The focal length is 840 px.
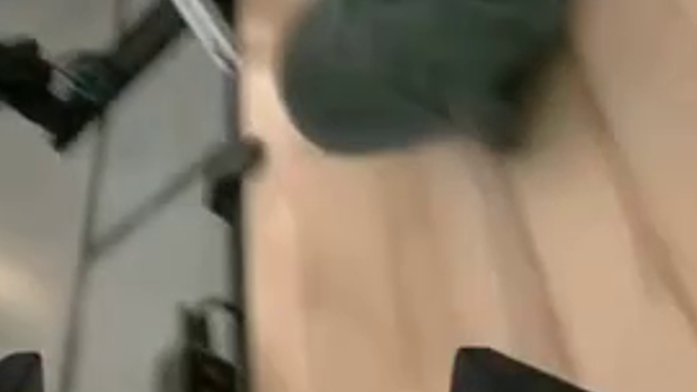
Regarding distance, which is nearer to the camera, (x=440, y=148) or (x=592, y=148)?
(x=592, y=148)

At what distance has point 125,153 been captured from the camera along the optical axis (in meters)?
2.970

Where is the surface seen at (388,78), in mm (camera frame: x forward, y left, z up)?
(454, -18, 61)

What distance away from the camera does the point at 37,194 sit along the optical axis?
3.401m

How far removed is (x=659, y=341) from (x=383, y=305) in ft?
0.471

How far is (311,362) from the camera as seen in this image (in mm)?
462

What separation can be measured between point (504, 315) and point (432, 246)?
6.4 centimetres

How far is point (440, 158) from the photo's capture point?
1.539ft

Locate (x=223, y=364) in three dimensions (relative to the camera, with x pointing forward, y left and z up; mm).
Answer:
(473, 73, -98)

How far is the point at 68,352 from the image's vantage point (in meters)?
2.562

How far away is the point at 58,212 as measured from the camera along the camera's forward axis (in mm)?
3151

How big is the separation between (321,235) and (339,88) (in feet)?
0.290

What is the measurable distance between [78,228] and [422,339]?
8.918 ft

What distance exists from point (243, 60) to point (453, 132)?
10.71 inches

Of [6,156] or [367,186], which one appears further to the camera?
[6,156]

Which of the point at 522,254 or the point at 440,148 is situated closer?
the point at 522,254

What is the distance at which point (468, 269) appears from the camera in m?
0.417

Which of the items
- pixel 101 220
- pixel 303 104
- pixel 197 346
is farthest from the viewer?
pixel 101 220

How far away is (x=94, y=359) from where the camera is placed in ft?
7.922

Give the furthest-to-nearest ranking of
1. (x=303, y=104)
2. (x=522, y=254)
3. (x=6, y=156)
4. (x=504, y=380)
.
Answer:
(x=6, y=156) > (x=303, y=104) > (x=522, y=254) > (x=504, y=380)

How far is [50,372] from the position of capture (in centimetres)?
258.2

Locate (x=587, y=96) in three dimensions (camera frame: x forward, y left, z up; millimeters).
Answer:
(419, -106, 45)

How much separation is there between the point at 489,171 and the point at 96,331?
7.411 ft
